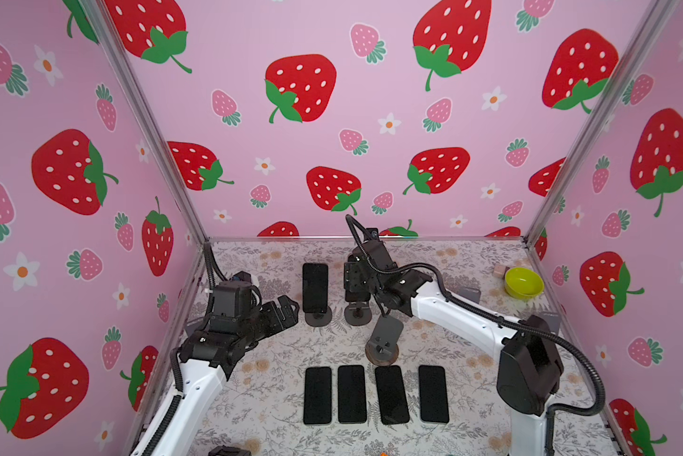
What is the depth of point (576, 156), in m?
0.99
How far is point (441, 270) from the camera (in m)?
1.15
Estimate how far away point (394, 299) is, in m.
0.64
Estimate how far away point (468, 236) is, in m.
1.27
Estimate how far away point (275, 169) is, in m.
1.06
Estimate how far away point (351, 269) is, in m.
0.79
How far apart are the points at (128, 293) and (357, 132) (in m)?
0.73
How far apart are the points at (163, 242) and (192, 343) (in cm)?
60.4
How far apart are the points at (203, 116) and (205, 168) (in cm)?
16.5
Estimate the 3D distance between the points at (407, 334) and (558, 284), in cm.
54.8
